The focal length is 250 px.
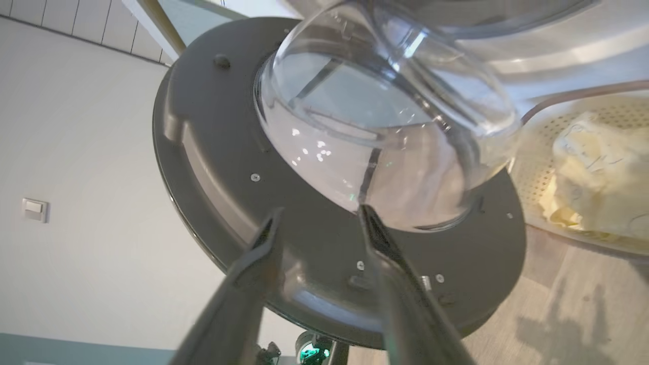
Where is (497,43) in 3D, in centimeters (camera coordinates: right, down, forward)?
(26.1, -20.7, 35.4)

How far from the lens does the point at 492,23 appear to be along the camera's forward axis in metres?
0.33

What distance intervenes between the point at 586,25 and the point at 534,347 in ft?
1.82

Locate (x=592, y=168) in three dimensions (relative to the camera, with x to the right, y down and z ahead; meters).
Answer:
(0.417, -0.021, 0.357)

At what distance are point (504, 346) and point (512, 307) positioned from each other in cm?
8.4

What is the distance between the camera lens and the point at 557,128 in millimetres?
432

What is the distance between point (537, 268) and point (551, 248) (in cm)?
5.1

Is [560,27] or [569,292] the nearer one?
[560,27]

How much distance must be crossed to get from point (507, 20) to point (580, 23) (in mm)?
82

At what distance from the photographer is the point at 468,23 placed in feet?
1.14

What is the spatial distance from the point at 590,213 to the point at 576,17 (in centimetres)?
29.9

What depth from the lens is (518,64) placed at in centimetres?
37.2

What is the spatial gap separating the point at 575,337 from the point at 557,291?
81 millimetres

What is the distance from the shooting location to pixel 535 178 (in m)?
0.49

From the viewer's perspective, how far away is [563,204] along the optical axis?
0.41 meters

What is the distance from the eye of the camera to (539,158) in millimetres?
477

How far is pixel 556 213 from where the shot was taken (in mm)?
430

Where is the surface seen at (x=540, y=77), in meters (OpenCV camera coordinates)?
(0.345, -0.166, 0.372)

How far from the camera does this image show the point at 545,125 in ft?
1.45

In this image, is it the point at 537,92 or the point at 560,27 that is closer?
the point at 560,27
